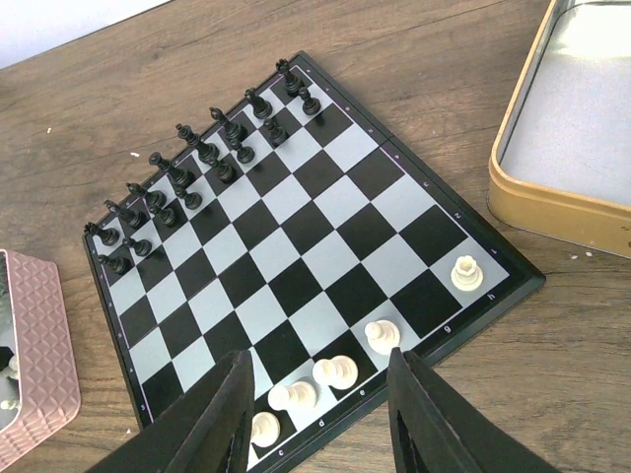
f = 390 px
The surface at (x=602, y=104) is at a depth of 251 millimetres.
From the viewpoint of this photo, the surface at (x=618, y=116) is 245 millimetres away.
The surface at (x=345, y=20) is at a depth of 372 millimetres.
By my estimate, the surface at (x=628, y=210) is 177 millimetres from the camera.
